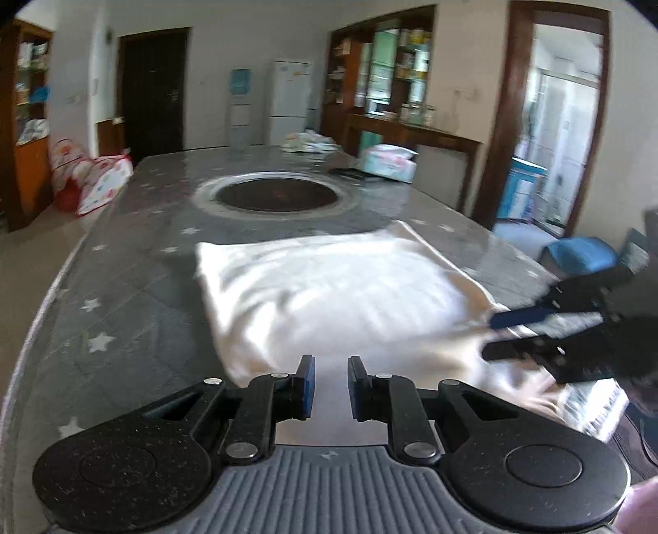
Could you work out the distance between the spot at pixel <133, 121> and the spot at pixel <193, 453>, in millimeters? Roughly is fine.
4701mm.
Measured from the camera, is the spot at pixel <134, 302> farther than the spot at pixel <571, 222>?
No.
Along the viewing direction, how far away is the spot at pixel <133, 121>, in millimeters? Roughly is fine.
3096mm.
